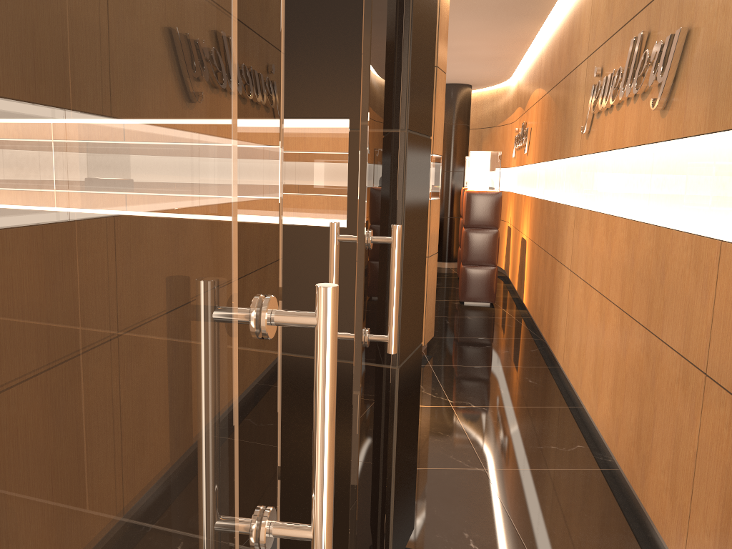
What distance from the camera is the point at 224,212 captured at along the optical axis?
534mm

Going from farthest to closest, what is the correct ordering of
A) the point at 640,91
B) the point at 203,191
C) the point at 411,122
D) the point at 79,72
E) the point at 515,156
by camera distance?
1. the point at 515,156
2. the point at 640,91
3. the point at 411,122
4. the point at 203,191
5. the point at 79,72

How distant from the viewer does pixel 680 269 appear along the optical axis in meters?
2.75

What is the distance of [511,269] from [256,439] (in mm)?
9457

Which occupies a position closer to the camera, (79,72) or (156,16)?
(79,72)

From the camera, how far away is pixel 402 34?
2163 mm

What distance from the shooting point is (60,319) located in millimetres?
314

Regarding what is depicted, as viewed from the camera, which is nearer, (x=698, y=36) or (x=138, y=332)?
(x=138, y=332)

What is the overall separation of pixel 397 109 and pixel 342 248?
1.86ft

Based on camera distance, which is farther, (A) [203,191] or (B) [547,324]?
(B) [547,324]

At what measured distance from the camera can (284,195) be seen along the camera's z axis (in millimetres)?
2449

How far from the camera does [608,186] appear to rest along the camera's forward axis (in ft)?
13.4

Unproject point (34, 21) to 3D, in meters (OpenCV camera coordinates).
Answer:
(-0.15, -0.11, 0.28)

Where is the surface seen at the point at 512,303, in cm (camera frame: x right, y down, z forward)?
(197, 39, 856)

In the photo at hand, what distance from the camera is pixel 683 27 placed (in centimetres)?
276

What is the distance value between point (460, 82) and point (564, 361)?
283 inches

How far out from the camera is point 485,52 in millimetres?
8429

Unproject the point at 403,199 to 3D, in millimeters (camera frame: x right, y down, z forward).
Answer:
(136, -274, 2304)

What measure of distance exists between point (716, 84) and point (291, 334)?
192cm

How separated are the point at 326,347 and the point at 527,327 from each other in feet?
22.3

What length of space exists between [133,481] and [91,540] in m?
0.05

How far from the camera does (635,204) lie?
3.46m

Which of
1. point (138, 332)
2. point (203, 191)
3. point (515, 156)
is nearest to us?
point (138, 332)
